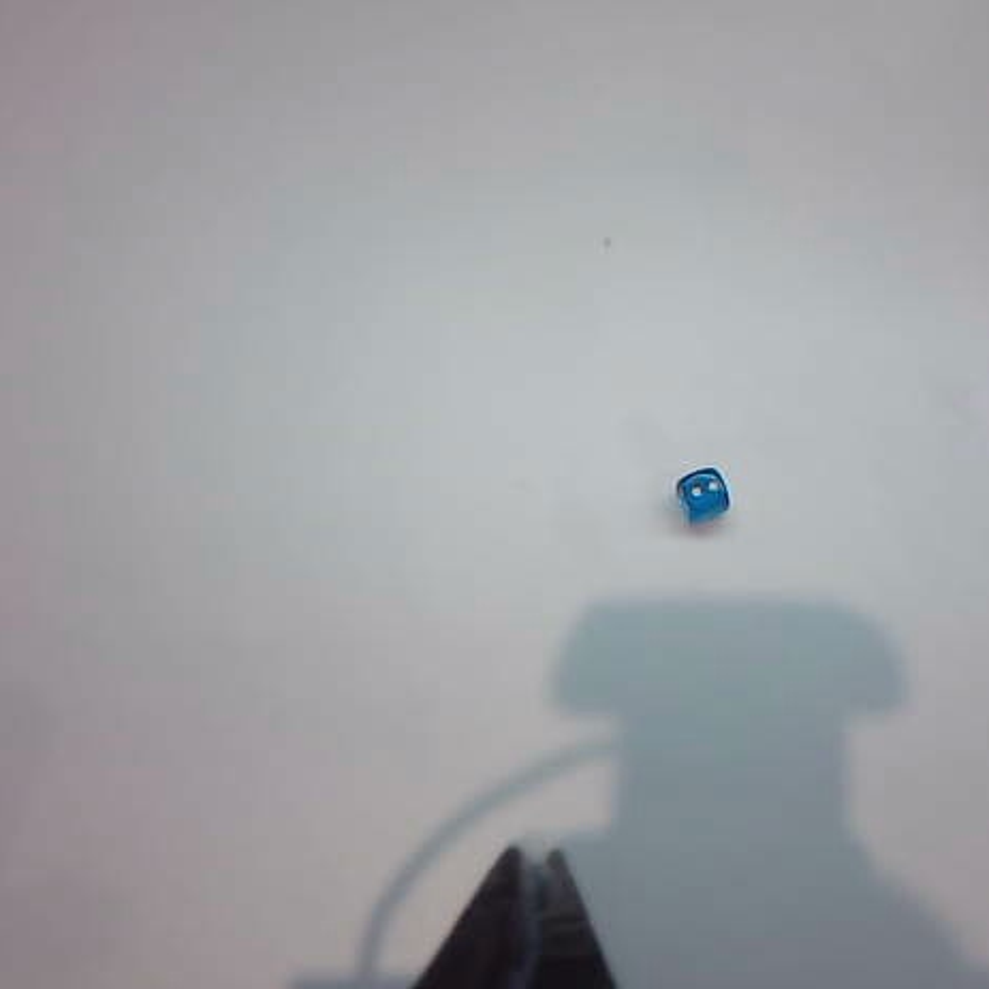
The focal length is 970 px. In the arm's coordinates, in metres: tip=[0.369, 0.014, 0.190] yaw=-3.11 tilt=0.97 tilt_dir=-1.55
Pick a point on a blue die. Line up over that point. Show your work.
Blue die: pixel (703, 496)
Going straight down, the gripper lands at: (575, 887)
Offset right in the image ≈ 0.031 m
Offset up in the image ≈ 0.096 m
Image right, in the arm's axes = (cos(yaw), sin(yaw)) = (cos(-3.11), sin(-3.11)) = (-1.000, -0.032)
Image up, in the arm's axes = (-sin(yaw), cos(yaw)) = (0.032, -1.000)
Move = offset right · image right + offset up · image up = 0.031 · (-1.000, -0.032) + 0.096 · (0.032, -1.000) = (-0.028, -0.097) m
Target = tip + move = (0.369, 0.014) + (-0.028, -0.097) = (0.341, -0.083) m
Length of the move = √((-0.028)² + (-0.097)²) = 0.101 m
Lined up before moving (within 0.02 m)? 0.101 ≥ 0.02, so no
